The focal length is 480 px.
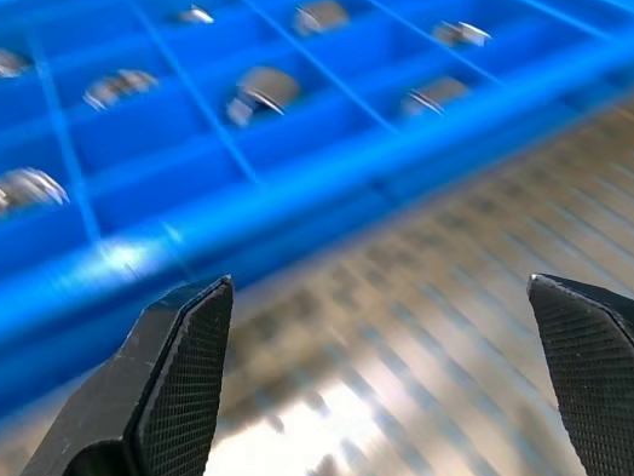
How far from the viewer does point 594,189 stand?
212mm

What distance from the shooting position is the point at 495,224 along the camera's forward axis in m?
0.201

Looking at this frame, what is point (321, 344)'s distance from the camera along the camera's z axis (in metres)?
0.171

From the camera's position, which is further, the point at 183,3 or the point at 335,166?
the point at 183,3

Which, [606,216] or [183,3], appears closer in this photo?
[606,216]

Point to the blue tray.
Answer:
(307, 156)

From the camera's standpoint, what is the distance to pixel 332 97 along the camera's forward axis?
20.4 cm

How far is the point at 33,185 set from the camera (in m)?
0.189

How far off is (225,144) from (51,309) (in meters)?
0.090

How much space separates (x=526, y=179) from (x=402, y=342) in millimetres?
103

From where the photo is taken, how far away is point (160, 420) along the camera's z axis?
0.207ft

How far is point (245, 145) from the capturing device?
19.0 centimetres

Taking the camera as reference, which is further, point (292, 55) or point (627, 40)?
point (292, 55)

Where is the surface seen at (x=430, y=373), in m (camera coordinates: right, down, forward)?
(0.039, 0.046, 0.162)

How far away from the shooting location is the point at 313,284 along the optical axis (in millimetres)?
187

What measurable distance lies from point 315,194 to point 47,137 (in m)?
0.127

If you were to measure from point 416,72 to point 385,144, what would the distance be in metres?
0.080

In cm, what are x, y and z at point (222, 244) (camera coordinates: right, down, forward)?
(-2.6, 0.2, 13.4)
